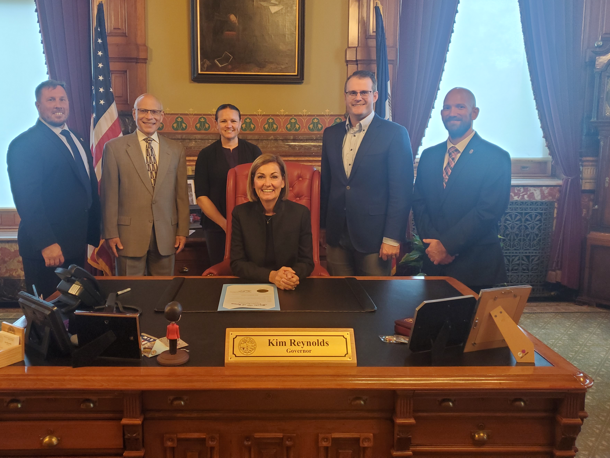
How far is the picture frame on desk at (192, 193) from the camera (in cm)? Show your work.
Edges: (190, 179), (192, 204)
True span across the line of sight ≈ 22.5 cm
Span in pixels = √((192 - 190)² + (204 - 179)²) = 25 px
Focal length ≈ 460 px
Depth = focal length · true span / span in pixels = 460 · 22.5 / 25 = 414.0 cm
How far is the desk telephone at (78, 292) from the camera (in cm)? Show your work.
Edges: (51, 301), (105, 301)
True span across the line of sight ≈ 20.1 cm
Span in pixels = 105 - 51 = 54 px
Depth = focal length · true span / span in pixels = 460 · 20.1 / 54 = 171.2 cm
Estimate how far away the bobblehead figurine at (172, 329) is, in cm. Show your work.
Edges: (179, 303), (169, 366)
True span across the line of sight ≈ 19.0 cm
Span in pixels = √((179 - 169)² + (366 - 303)²) = 64 px
Depth = focal length · true span / span in pixels = 460 · 19.0 / 64 = 136.6 cm
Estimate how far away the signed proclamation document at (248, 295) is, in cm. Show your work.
Edges: (220, 297), (278, 297)
True span across the line of sight ≈ 24.5 cm
Span in pixels = 278 - 220 = 58 px
Depth = focal length · true span / span in pixels = 460 · 24.5 / 58 = 194.3 cm
